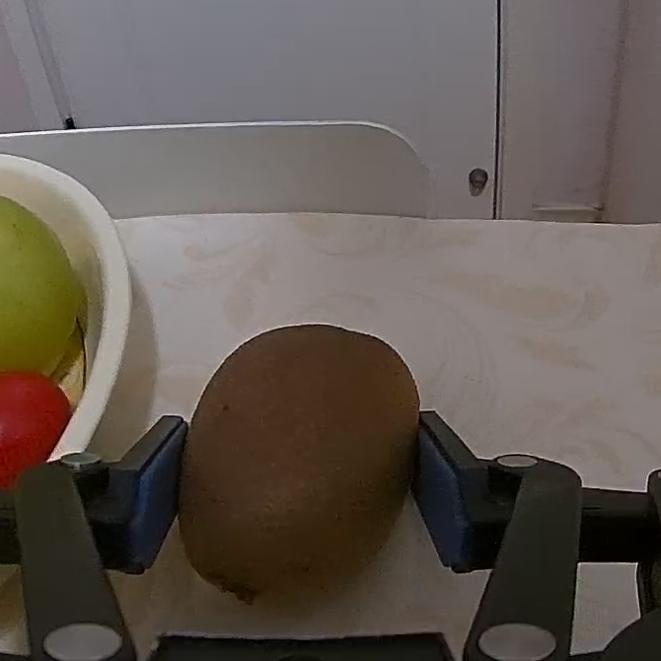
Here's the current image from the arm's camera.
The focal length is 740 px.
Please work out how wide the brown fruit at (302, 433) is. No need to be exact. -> 0.04m
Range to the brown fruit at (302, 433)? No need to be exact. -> 0.13m
